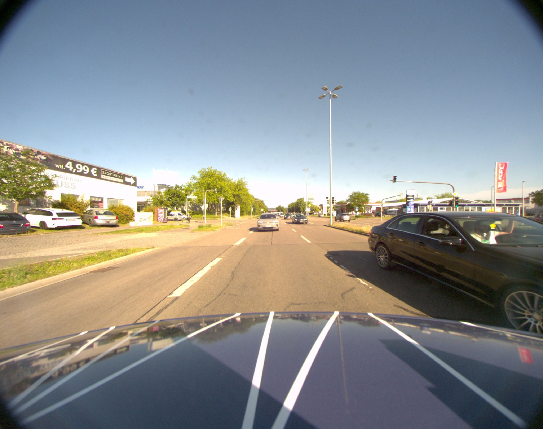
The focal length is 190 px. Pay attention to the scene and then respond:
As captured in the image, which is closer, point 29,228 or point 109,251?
point 109,251

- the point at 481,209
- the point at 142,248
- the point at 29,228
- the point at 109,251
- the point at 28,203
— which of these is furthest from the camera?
the point at 481,209

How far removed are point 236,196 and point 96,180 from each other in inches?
1774

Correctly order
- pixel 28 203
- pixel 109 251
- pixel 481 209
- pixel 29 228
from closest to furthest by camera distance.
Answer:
pixel 109 251 < pixel 29 228 < pixel 28 203 < pixel 481 209

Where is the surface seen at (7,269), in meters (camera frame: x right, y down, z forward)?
(-7.05, 1.40, 5.07)

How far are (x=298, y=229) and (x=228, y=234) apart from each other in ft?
21.7

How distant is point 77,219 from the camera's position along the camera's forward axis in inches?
547

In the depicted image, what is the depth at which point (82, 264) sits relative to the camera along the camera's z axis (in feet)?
21.7

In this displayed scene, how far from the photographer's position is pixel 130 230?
1573 cm

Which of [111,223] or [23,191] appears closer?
[23,191]

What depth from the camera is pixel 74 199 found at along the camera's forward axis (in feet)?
55.8

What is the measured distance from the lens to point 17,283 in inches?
180

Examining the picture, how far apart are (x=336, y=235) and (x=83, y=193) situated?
81.1ft

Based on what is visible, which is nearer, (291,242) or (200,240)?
(291,242)

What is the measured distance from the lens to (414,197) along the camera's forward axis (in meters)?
52.6

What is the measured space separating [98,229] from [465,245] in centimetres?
2147

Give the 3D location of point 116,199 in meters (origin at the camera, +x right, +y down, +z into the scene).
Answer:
(-19.26, -2.13, 23.52)

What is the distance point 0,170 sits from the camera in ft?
40.0

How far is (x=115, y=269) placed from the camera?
6251 mm

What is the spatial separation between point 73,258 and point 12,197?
1098 cm

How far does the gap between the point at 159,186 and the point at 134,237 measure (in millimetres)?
56754

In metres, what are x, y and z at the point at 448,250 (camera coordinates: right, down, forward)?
(3.09, 0.60, 3.35)

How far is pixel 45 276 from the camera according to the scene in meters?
5.29
